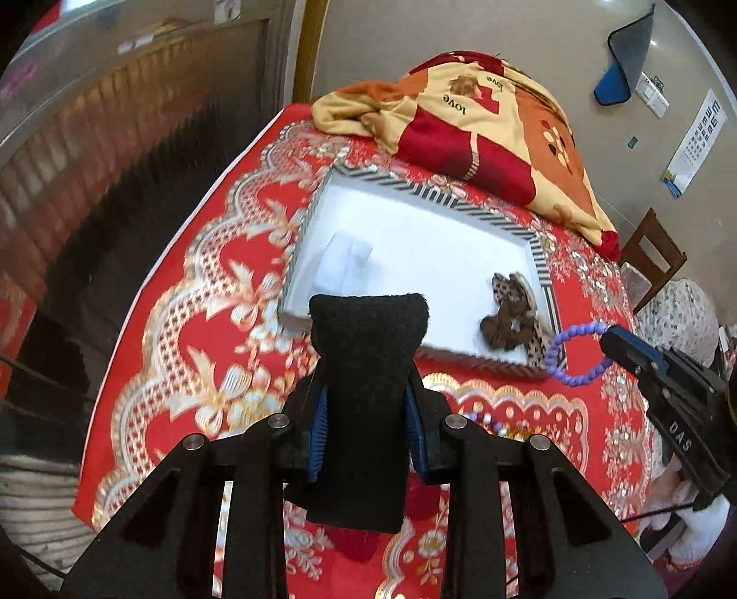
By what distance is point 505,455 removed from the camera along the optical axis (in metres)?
0.07

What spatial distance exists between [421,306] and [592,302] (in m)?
0.49

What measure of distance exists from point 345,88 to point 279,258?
366mm

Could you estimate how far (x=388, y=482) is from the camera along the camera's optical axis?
9.4 cm

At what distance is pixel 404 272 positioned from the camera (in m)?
0.32

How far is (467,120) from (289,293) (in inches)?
18.76

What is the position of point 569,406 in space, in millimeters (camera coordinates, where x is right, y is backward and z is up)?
(272, -287, -139)

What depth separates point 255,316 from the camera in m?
0.26

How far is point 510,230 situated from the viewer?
1.268ft

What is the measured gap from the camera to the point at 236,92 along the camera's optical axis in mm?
417

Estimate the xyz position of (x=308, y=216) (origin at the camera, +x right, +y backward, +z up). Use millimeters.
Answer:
(-59, -290, 91)

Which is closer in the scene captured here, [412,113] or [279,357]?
[279,357]

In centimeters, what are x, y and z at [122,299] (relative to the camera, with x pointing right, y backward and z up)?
(-36.2, -31.1, 0.4)

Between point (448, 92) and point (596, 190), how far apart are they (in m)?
0.73

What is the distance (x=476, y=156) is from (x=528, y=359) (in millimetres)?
347

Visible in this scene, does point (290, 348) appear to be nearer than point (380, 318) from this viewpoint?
No

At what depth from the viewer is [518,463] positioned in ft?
0.20

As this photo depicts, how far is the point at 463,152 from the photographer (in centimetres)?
42.3

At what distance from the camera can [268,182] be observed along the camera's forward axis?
34.7cm

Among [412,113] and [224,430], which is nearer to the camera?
[224,430]

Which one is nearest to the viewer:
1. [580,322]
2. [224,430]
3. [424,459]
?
[424,459]

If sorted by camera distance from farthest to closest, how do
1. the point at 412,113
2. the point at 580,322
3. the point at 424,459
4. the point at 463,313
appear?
the point at 412,113, the point at 580,322, the point at 463,313, the point at 424,459

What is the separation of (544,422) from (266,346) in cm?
32.4
